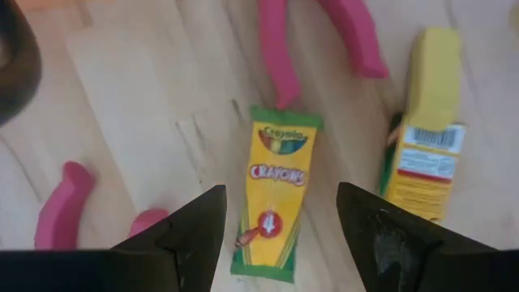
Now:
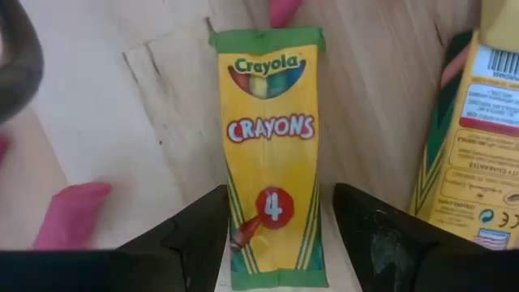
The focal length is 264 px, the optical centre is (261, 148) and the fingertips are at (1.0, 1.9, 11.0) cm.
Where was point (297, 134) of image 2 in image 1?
[293, 181]
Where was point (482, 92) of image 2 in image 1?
[409, 154]
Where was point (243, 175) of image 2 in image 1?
[254, 200]
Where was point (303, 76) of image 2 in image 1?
[304, 146]
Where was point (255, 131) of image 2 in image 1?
[267, 174]
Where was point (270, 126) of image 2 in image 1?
[277, 172]
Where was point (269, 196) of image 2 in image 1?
[268, 216]
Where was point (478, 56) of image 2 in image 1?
[407, 131]
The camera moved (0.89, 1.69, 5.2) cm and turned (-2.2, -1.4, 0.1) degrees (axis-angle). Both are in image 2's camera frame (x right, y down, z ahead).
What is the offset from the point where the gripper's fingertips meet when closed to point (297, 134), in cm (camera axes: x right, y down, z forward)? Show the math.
Match in image 1: (293, 181)
Lens distortion: small
With the camera's turn undone = (293, 181) rotated by (2.2, 1.4, -0.1) degrees = (299, 171)
Parallax in y = 171 − 134 = 37 px
Pixels from centre = 171 − 148 = 23 px
Depth = (focal length × move down − pixels from centre × move ahead) / parallax = (264 × 1.69 − 23 × 5.2) / 37 = (446.16 − 119.6) / 37 = 326.56 / 37 = 8.8 cm
Right of the camera = (x − centre x) × depth / focal length = (297 − 261) × 8.8 / 264 = 1.2 cm
Down from the camera = (y − centre y) × depth / focal length = (134 − 148) × 8.8 / 264 = -0.5 cm
From the fingertips = (right, down, depth) − fingertips = (1.2, -0.5, 8.8) − (1.0, 1.9, 11.0) = (0.2, -2.4, -2.2) cm
Between the fingers? no
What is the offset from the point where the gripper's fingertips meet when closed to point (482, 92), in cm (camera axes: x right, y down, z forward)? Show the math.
Match in image 1: (409, 154)
Lens distortion: small
With the camera's turn undone = (409, 154) rotated by (2.2, 1.4, -0.1) degrees = (418, 144)
Parallax in x = 418 − 482 = -64 px
Pixels from centre = 418 − 261 = 157 px
Depth = (focal length × move right − pixels from centre × move ahead) / parallax = (264 × 0.89 − 157 × 5.2) / (-64) = (234.96 − 816.4) / (-64) = -581.44 / (-64) = 9.1 cm
Right of the camera = (x − centre x) × depth / focal length = (482 − 261) × 9.1 / 264 = 7.6 cm
Down from the camera = (y − centre y) × depth / focal length = (92 − 148) × 9.1 / 264 = -1.9 cm
From the fingertips = (right, down, depth) − fingertips = (7.6, -1.9, 9.1) − (1.0, 1.9, 11.0) = (6.6, -3.8, -1.9) cm
Between the fingers? no
